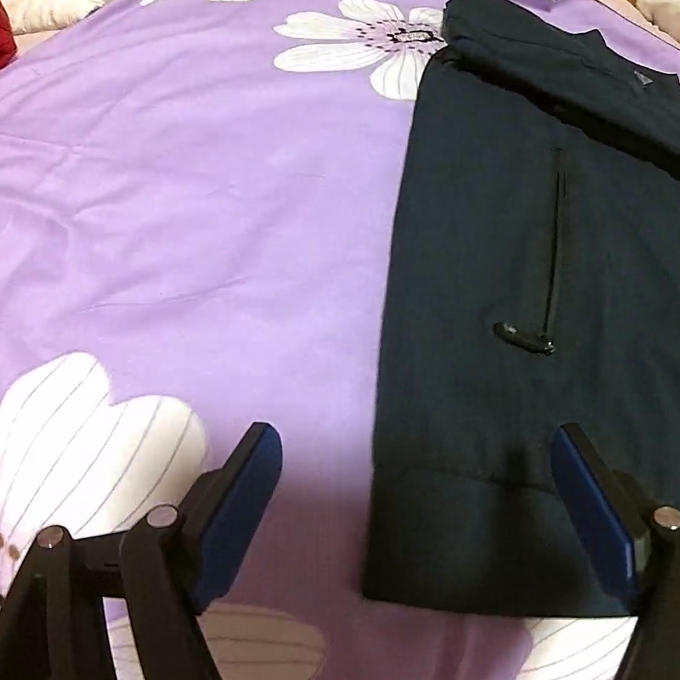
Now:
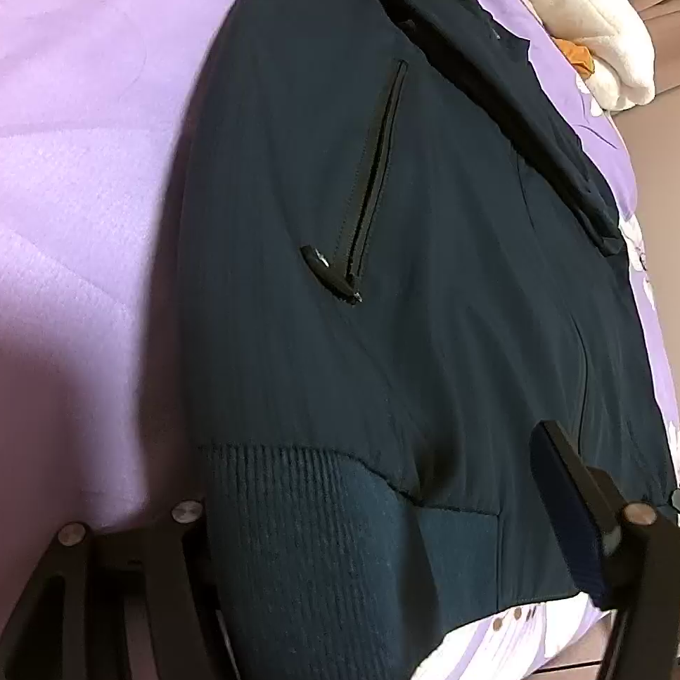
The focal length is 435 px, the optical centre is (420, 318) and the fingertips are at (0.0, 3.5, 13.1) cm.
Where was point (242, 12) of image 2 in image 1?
[415, 150]
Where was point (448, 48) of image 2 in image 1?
[597, 119]
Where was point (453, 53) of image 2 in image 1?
[604, 122]
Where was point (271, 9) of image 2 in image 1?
[437, 140]
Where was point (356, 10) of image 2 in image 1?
[506, 115]
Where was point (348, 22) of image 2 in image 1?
[502, 128]
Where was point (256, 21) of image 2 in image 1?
[428, 155]
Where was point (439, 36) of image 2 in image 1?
[586, 111]
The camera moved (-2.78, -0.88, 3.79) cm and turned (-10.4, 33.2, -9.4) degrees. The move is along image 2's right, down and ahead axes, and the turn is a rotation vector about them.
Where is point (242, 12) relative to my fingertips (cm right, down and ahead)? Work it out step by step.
In image 1: (415, 150)
Lens distortion: too large to triangulate
Estimated depth: about 13.8 cm
Right of the camera: about -7.5 cm
Down from the camera: about -12.9 cm
From the fingertips = (right, down, depth) - fingertips = (-7.5, -12.9, 13.8) - (0.0, 3.5, 13.1) = (-7.5, -16.4, 0.7) cm
Is that point where the fingertips would close? no
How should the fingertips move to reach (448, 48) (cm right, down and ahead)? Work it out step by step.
In image 1: (597, 119)
Lens distortion: too large to triangulate
Estimated depth: about 26.7 cm
Right of the camera: about 2.0 cm
Down from the camera: about -19.4 cm
From the fingertips = (right, down, depth) - fingertips = (2.0, -19.4, 26.7) - (0.0, 3.5, 13.1) = (2.0, -22.9, 13.6) cm
Is that point where the fingertips would close? no
